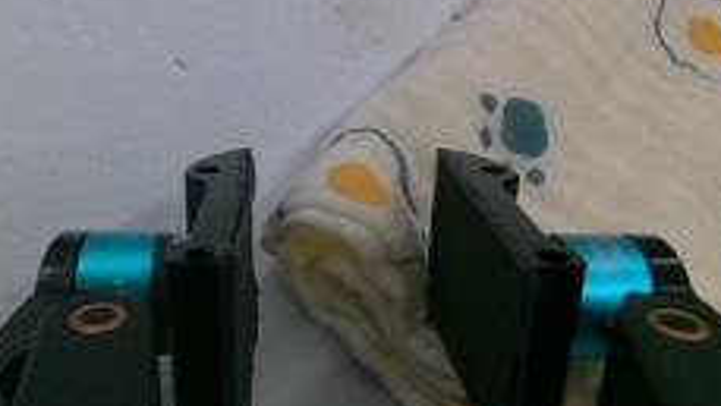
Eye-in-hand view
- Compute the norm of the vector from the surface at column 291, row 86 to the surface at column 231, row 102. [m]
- Straight line: 0.013 m.
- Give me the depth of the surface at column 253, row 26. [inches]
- 5.4 in from the camera.
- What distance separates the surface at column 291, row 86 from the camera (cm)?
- Close to 13.2 cm.
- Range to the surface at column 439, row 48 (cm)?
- Roughly 13.8 cm from the viewpoint.
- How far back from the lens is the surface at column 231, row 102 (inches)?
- Roughly 5.0 in from the viewpoint.
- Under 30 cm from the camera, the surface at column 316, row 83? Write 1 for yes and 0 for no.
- 1
